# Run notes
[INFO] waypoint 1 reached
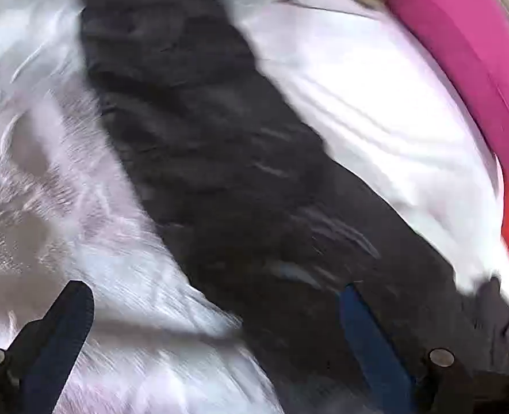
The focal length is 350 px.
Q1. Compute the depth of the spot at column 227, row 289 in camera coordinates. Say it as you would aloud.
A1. one hundred seventy-nine millimetres

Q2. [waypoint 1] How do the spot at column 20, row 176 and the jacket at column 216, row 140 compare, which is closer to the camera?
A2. the spot at column 20, row 176

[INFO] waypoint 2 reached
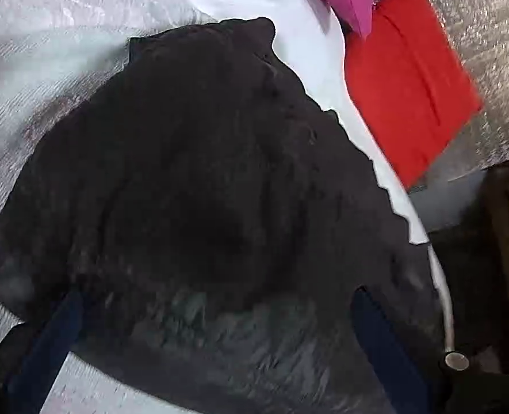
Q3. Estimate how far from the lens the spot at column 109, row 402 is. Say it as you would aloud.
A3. one hundred fifty-nine millimetres

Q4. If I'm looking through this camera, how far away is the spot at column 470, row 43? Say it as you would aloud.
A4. seven hundred seventy millimetres

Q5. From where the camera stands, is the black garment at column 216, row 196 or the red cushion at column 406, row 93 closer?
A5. the black garment

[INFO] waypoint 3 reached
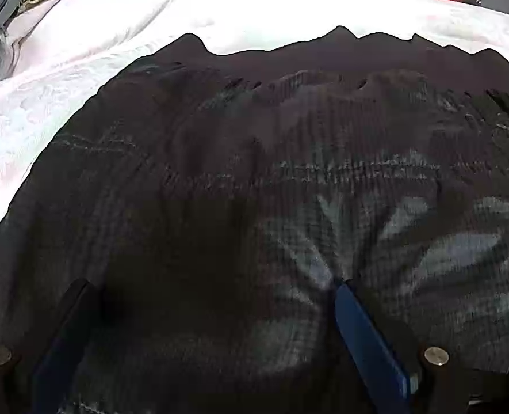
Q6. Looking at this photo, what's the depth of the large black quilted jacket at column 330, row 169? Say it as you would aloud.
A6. one hundred thirty-nine millimetres

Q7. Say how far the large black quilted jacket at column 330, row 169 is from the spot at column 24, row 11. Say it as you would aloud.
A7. five hundred seventy-one millimetres

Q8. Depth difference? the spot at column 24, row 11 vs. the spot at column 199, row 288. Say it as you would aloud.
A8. three hundred seven millimetres

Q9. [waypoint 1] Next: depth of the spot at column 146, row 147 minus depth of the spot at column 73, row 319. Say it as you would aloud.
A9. one hundred three millimetres

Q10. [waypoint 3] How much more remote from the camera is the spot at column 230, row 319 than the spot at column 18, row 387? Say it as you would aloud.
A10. forty-six millimetres

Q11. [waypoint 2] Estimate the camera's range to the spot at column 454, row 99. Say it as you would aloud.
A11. eight hundred twenty-eight millimetres

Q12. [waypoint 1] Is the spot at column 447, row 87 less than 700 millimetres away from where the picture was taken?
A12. yes

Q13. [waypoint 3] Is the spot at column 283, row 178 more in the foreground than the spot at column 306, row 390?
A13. no

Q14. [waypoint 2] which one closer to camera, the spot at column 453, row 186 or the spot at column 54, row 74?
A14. the spot at column 54, row 74

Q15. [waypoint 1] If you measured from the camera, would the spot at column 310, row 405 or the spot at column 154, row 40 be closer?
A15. the spot at column 310, row 405

